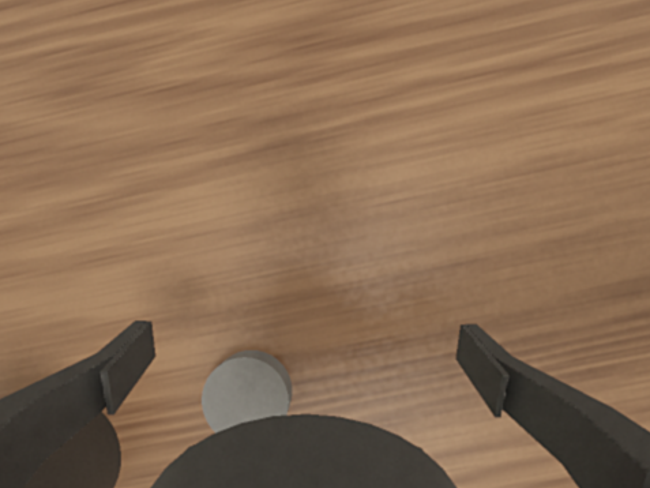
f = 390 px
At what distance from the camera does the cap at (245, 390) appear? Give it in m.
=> 0.186 meters
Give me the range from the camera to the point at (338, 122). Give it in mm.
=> 209 millimeters
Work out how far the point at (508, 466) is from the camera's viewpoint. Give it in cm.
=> 19.6 centimeters
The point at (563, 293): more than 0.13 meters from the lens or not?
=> yep
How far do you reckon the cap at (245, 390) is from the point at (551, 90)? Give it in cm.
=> 21.4 centimeters
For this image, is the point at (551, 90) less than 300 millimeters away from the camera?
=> yep
